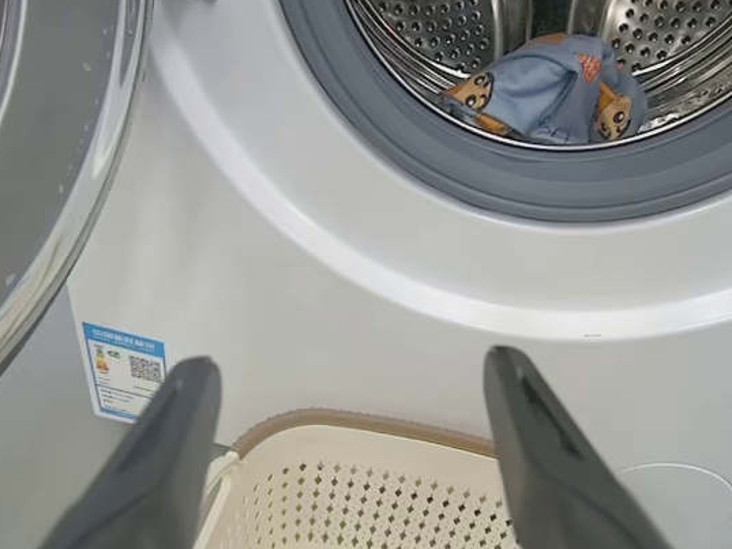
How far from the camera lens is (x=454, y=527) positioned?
1.668 ft

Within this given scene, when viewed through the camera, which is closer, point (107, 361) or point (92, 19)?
point (92, 19)

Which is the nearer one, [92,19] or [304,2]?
[92,19]

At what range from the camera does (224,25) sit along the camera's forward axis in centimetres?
35.3

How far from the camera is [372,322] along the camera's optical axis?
445mm

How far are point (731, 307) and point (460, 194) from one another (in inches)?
6.89

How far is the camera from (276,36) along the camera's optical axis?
1.162ft

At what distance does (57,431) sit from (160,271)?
0.238 m

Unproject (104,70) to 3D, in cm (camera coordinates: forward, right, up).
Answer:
(20.0, -7.9, 6.2)

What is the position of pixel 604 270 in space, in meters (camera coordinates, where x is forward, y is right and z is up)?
(0.410, 0.148, 0.002)

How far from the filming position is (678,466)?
483 millimetres

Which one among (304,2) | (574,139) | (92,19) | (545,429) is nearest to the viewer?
(545,429)

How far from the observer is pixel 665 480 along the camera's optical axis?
495 mm

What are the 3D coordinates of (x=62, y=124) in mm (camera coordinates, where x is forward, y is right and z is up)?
(206, -95, 47)

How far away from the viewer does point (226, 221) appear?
41.2cm

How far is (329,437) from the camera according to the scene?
468 mm

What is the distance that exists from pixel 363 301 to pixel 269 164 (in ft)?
0.352

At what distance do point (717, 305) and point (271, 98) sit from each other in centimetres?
29.2

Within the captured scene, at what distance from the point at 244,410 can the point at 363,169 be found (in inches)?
9.10

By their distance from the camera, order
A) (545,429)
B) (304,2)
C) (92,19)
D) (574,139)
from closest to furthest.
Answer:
(545,429)
(92,19)
(304,2)
(574,139)

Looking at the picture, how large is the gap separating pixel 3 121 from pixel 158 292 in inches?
10.00

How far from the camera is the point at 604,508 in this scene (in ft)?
0.237

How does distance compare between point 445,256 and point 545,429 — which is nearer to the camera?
point 545,429
